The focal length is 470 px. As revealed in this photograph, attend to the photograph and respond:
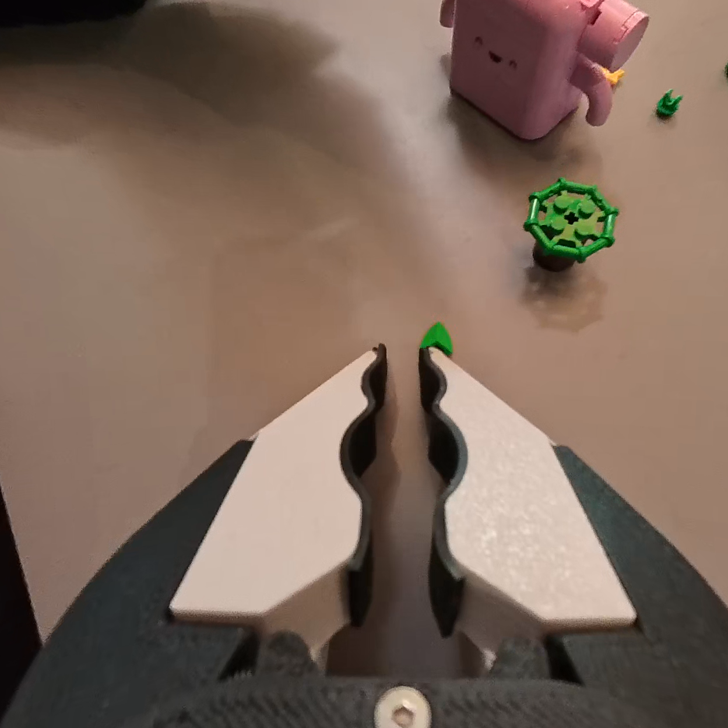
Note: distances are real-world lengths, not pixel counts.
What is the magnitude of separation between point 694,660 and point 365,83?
0.215 meters

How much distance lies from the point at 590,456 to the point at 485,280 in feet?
0.228

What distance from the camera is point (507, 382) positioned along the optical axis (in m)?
0.152

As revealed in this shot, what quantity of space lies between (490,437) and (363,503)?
0.031m

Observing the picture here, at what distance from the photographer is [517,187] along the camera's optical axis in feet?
0.579

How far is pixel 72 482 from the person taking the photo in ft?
0.516

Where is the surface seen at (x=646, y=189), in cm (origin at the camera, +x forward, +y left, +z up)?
(17.0, -10.6, 6.4)

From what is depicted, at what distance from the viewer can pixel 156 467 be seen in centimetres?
15.6

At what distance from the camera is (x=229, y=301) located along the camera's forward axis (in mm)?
173

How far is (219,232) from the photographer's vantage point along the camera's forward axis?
0.602 ft

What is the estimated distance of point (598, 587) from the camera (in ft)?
0.205

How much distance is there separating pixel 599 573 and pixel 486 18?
0.564ft

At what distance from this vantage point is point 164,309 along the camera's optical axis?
6.89 inches

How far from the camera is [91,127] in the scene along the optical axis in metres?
0.207

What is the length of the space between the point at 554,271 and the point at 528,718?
0.144 meters

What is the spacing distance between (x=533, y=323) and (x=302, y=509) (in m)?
0.111

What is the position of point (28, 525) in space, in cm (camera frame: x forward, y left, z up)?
(15.4, 10.4, -5.2)

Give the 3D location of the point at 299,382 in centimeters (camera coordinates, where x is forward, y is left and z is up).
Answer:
(16.0, 2.0, -0.7)
